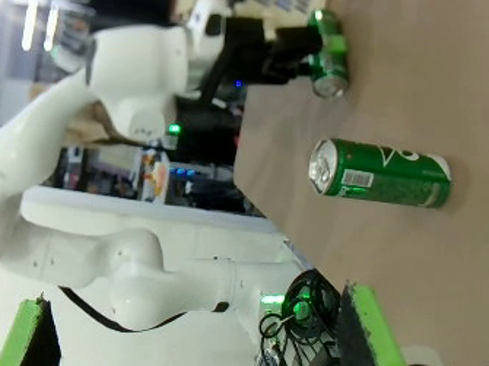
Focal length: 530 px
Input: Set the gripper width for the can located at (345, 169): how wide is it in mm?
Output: 47
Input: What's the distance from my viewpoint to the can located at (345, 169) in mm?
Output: 430
